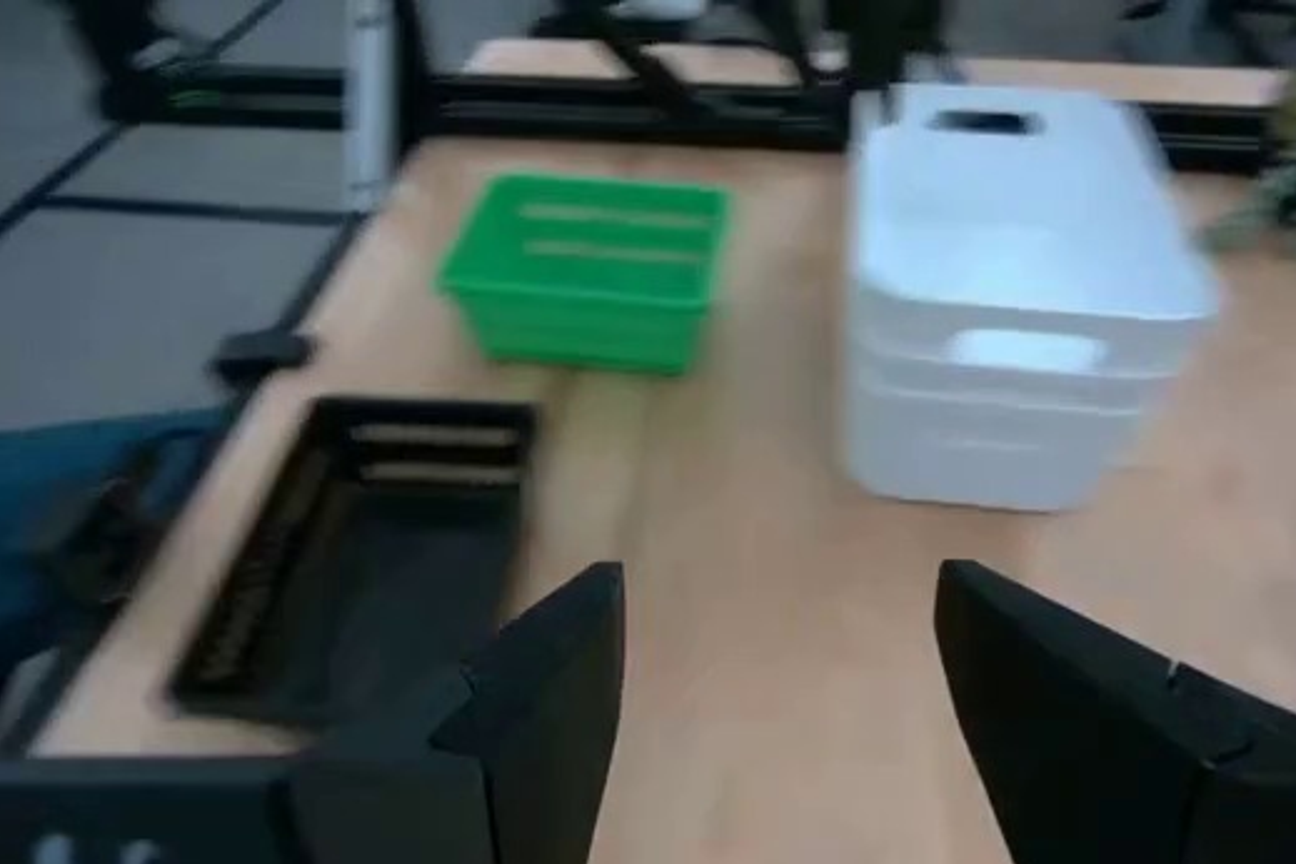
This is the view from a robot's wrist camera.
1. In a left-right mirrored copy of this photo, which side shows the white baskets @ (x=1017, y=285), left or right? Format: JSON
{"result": "left"}
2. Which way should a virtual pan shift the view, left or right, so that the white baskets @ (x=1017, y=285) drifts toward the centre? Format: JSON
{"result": "right"}
